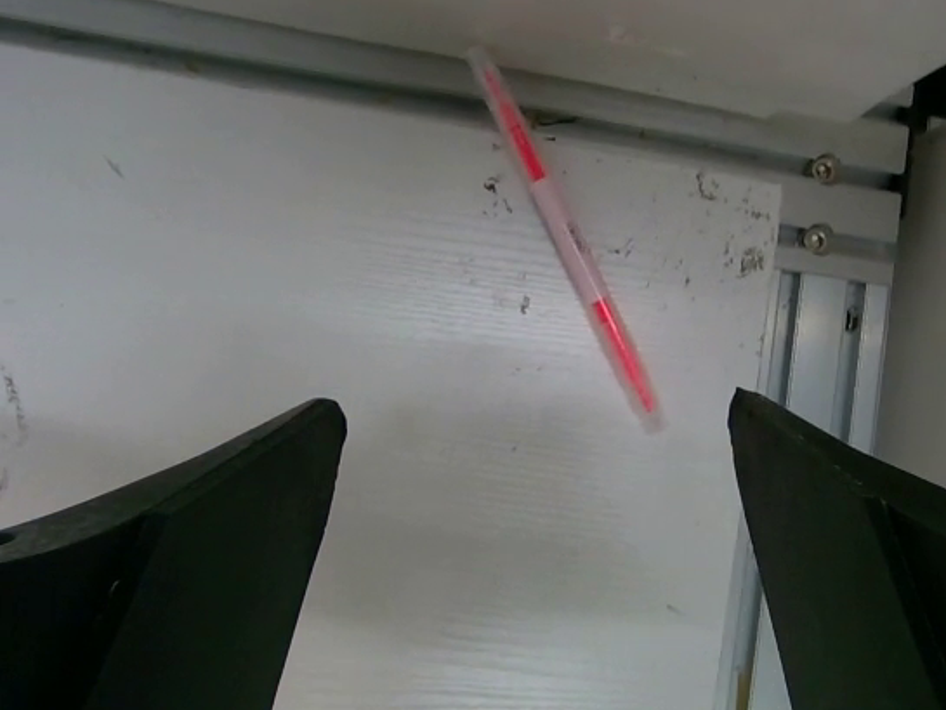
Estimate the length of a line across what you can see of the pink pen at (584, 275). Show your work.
Actual size ≈ 15.1 cm
Edge pixels: (477, 48), (651, 415)
Apparent size = √((651 - 477)² + (415 - 48)²) = 406 px
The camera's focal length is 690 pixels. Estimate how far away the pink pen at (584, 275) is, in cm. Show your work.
Depth = focal length · actual size / apparent size = 690 · 15.1 / 406 = 25.7 cm
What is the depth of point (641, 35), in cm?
22.7
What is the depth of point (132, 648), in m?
0.08
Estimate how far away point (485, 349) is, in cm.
25.2
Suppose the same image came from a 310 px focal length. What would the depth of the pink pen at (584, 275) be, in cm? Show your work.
Depth = focal length · actual size / apparent size = 310 · 15.1 / 406 = 11.5 cm
